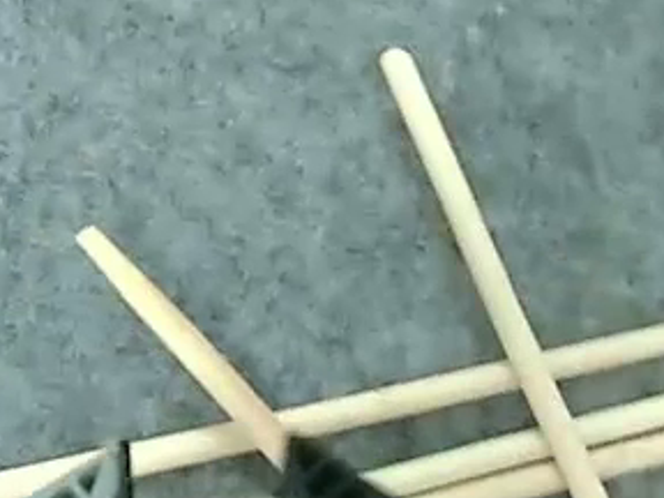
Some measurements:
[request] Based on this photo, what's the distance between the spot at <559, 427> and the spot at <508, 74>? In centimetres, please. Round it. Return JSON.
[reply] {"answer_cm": 6}
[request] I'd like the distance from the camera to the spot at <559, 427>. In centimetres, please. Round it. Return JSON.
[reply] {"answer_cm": 17}
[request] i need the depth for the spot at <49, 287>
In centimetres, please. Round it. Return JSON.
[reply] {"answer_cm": 17}
